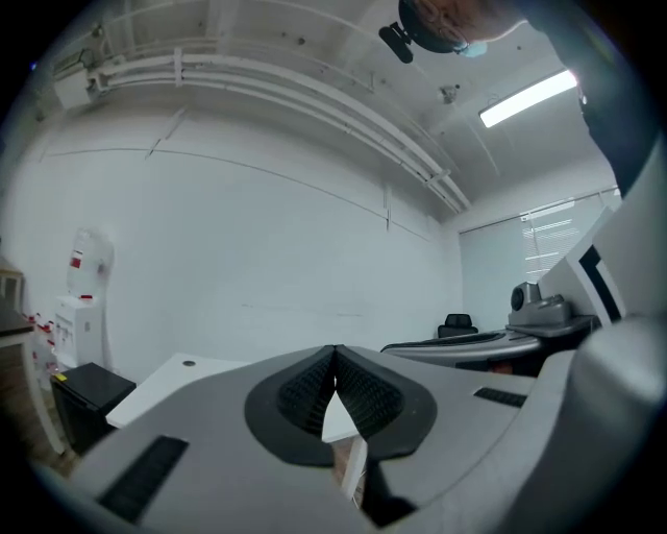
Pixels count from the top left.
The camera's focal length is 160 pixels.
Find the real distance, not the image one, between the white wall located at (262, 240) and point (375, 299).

approximately 43 in

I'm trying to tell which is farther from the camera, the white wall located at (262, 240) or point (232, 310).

the white wall located at (262, 240)

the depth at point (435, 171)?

approximately 55 in

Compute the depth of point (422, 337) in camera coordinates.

approximately 66 in

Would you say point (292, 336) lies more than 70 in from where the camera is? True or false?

false

